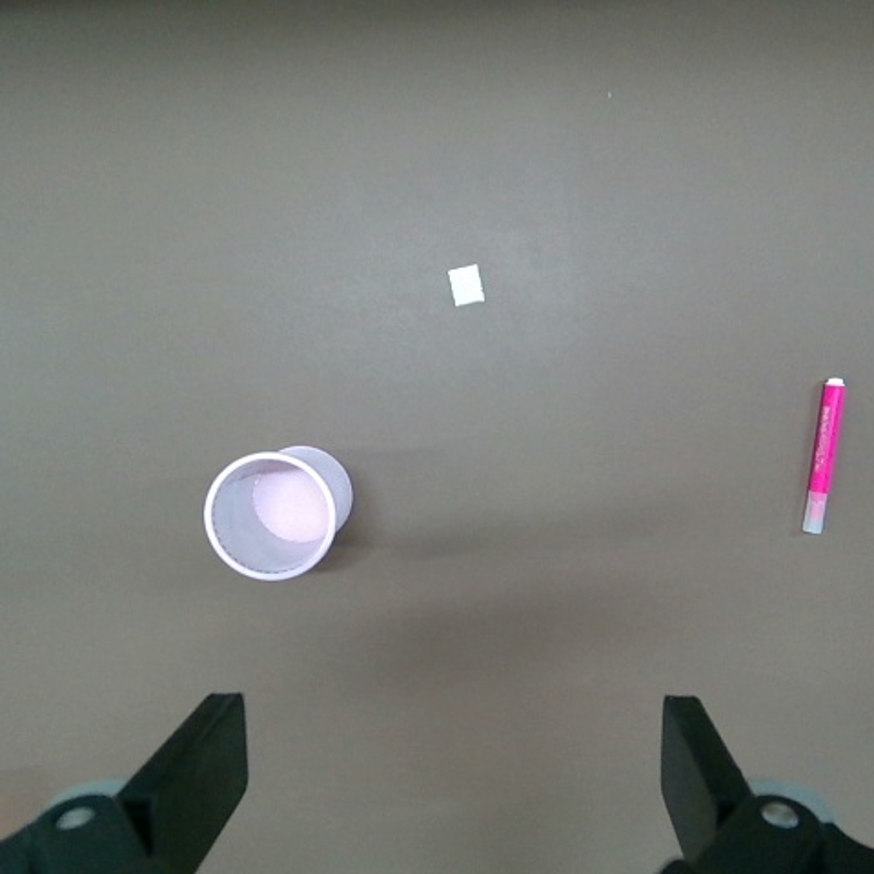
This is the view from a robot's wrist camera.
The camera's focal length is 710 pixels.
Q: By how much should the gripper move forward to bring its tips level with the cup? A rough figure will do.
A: 402 mm
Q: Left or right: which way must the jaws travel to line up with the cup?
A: left
